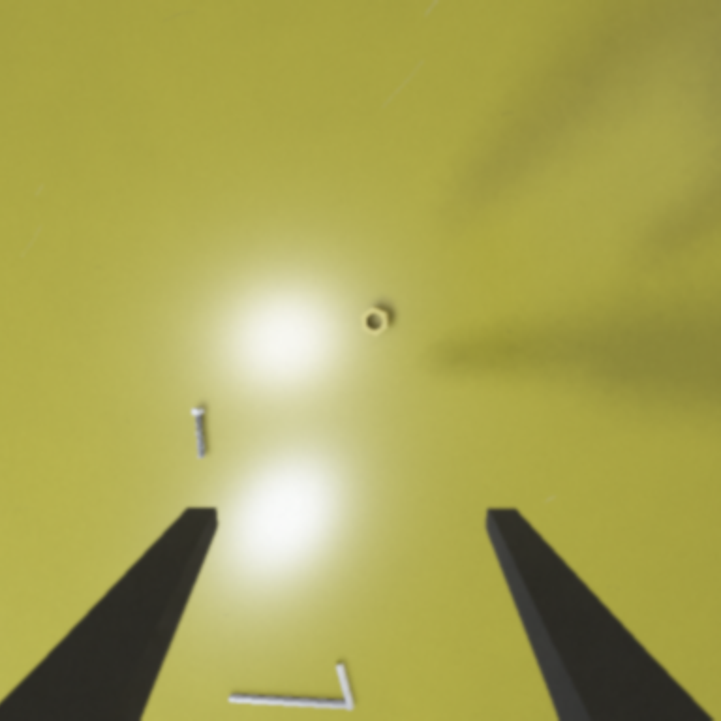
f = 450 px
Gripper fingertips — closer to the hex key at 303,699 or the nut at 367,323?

Looks like the nut.

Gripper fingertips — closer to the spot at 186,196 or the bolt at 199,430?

Looks like the bolt at 199,430.

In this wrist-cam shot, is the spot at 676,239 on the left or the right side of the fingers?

Right, as far as I can tell.

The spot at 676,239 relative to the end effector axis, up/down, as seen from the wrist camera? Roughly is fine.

The spot at 676,239 is 6 cm up.

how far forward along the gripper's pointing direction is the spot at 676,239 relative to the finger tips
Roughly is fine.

Estimated 6 cm.

